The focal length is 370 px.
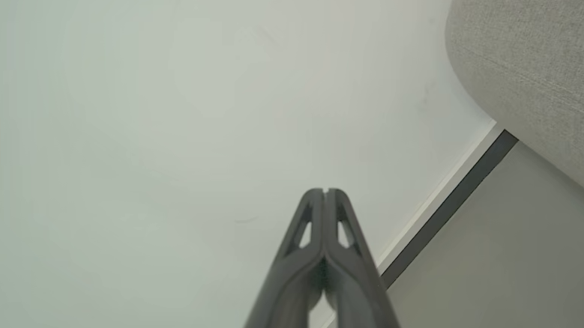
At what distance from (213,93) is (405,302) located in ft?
1.867

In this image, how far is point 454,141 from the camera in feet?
2.074

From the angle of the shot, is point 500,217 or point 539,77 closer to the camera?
point 539,77

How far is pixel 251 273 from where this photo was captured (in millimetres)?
753

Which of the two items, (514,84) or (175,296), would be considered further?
(175,296)

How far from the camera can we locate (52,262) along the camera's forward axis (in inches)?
28.49

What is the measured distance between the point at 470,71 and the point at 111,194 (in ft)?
1.959

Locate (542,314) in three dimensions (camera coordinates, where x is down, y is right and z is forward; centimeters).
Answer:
(21.6, 35.7, 47.4)

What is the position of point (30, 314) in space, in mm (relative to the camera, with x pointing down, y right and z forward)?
(314, -546, 784)

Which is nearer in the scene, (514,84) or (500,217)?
(514,84)

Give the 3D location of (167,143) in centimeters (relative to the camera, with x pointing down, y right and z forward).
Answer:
(-3.3, -20.3, 61.8)

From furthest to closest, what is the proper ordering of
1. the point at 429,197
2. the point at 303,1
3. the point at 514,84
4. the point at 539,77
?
the point at 429,197 → the point at 303,1 → the point at 514,84 → the point at 539,77

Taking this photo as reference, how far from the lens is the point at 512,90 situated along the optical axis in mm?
286

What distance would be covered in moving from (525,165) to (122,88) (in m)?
0.682

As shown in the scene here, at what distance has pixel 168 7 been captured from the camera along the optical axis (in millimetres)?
525

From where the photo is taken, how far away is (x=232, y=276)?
2.477 ft

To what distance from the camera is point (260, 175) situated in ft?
2.133

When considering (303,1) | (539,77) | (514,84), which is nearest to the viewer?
(539,77)

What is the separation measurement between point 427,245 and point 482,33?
1.794 ft

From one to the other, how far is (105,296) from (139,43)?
52.3 centimetres

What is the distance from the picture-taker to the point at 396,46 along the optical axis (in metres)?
0.553

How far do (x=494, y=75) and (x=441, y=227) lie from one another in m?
0.473

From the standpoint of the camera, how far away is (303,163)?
2.105 feet
